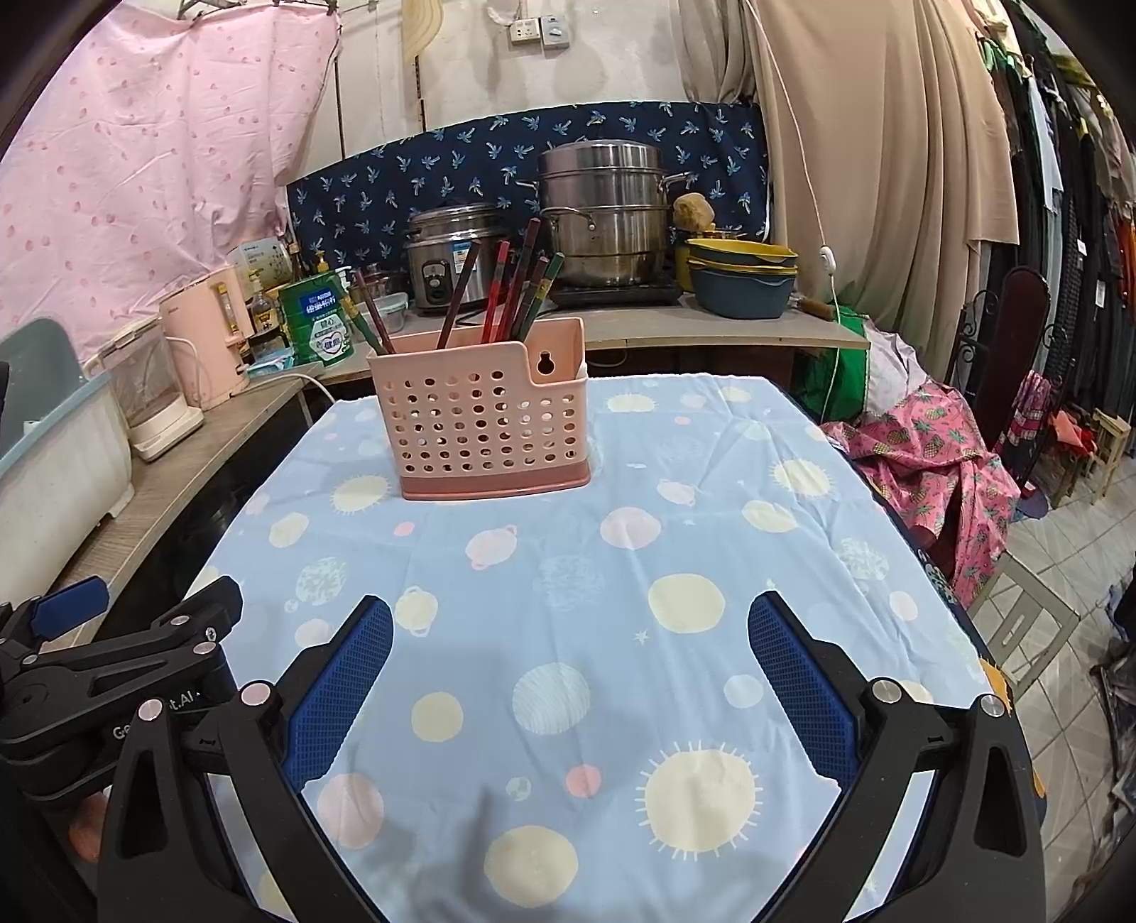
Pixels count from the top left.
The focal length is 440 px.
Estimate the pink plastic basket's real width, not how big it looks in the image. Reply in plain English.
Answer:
Approximately 17.8 centimetres.
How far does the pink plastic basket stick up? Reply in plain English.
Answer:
I'd say 13.6 centimetres.
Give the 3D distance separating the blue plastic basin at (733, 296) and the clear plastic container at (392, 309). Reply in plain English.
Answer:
Estimated: 70.7 centimetres.
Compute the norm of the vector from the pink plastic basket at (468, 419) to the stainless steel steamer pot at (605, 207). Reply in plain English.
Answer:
approx 63.2 centimetres
